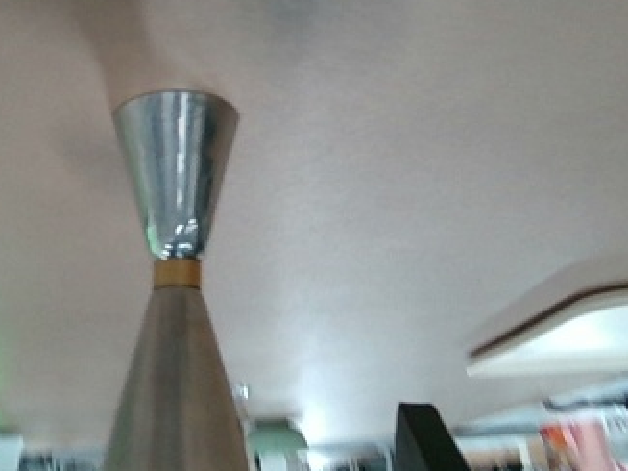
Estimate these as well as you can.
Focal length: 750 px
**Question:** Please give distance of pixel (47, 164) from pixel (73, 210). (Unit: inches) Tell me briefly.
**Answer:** ~1.8 in

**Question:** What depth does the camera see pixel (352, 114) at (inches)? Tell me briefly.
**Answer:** 9.5 in from the camera.

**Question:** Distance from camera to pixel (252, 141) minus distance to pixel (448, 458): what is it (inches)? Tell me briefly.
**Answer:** 4.7 in more distance.

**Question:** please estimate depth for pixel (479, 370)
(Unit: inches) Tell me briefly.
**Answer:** Estimated at 30.4 in.

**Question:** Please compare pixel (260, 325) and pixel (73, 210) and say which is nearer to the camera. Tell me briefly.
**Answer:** Pixel (73, 210) is nearer the lens.

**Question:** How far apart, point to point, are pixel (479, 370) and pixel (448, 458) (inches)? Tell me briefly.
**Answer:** Estimated: 26.0 in.

